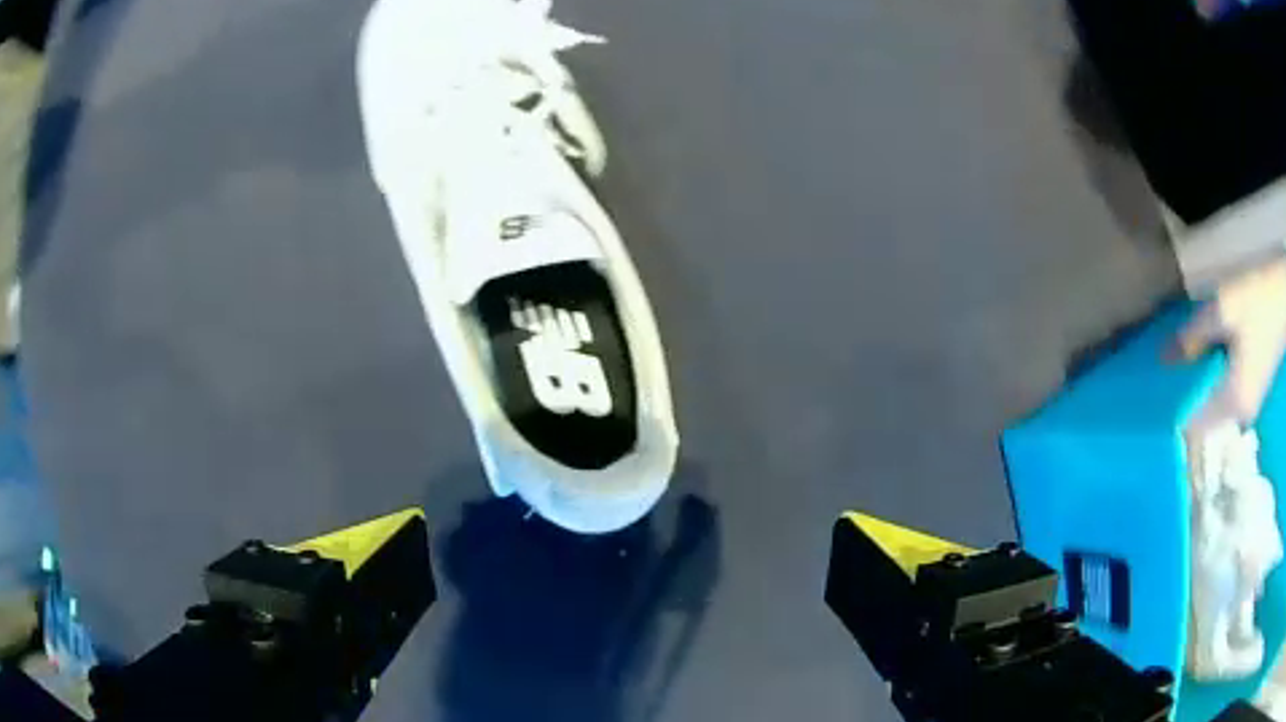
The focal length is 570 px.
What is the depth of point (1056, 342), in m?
0.32
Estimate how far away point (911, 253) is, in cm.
31.4
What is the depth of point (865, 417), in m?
0.29
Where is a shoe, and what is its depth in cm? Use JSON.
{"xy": [484, 146], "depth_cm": 20.1}
